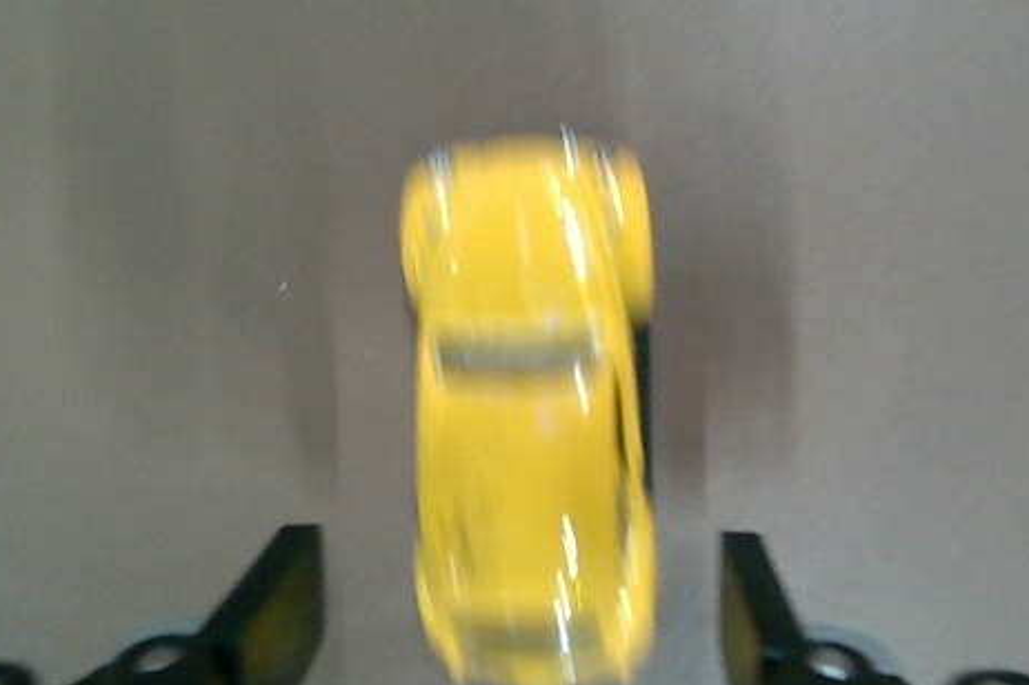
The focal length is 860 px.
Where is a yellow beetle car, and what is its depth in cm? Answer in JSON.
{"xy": [525, 234], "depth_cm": 13.0}
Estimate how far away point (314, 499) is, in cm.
17.9
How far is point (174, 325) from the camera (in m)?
0.180
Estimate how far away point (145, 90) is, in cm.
17.8
